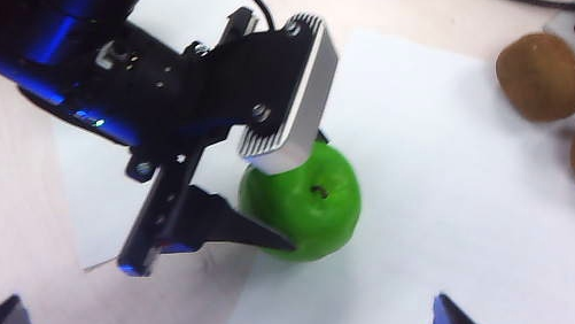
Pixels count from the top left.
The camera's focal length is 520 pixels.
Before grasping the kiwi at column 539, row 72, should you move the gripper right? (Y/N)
Y.
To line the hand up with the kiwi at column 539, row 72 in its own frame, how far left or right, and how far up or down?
Go 20.1 centimeters to the right and 10.9 centimeters down.
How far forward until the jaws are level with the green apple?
Approx. 17.4 centimeters.
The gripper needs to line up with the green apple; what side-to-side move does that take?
2.5 centimeters to the right or so.
